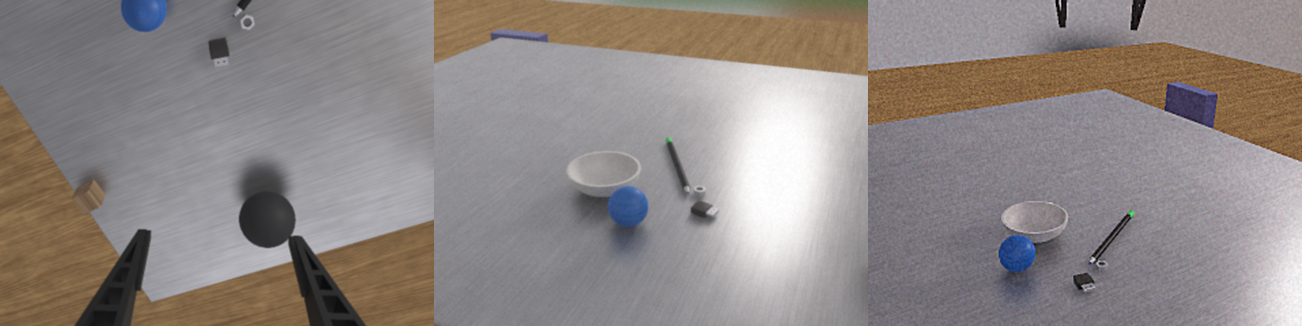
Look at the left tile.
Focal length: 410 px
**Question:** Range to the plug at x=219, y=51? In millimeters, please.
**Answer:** 419 mm

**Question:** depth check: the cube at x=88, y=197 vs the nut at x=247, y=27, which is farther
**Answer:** The cube

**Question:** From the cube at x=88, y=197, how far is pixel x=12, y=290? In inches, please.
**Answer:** 57.0 in

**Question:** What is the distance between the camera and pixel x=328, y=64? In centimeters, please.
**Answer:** 43.3 cm

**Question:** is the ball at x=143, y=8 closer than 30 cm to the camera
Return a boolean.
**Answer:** False

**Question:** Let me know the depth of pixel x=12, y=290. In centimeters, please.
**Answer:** 167.6 cm

